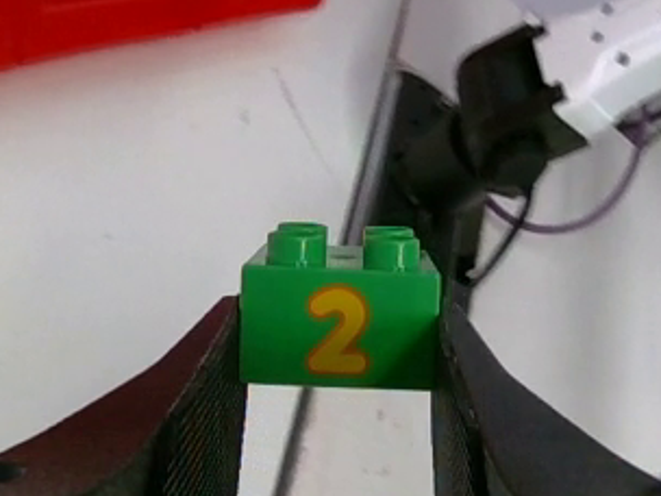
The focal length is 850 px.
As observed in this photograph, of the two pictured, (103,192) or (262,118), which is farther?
(262,118)

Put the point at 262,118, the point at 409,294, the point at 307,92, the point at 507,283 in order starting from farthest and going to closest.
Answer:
the point at 507,283 > the point at 307,92 > the point at 262,118 > the point at 409,294

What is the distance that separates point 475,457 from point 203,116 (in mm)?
466

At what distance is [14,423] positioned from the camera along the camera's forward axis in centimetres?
39.5

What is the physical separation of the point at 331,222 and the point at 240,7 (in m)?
0.152

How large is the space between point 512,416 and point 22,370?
35.4 centimetres

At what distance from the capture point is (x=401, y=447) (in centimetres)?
52.1

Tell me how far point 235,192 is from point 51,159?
113 millimetres

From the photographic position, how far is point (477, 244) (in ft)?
2.084

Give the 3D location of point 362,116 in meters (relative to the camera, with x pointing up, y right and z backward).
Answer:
(0.098, 0.024, -0.628)

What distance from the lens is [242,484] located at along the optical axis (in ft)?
1.474

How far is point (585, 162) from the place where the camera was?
0.803m

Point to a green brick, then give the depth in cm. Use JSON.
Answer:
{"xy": [338, 316], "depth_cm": 13.8}

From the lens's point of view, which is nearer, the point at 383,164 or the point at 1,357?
the point at 1,357

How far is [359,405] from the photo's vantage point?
0.512m

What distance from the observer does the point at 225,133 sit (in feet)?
1.771

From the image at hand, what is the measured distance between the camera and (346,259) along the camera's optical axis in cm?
14.5

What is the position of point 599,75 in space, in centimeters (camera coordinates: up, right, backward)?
(9.9, 15.4, -47.7)
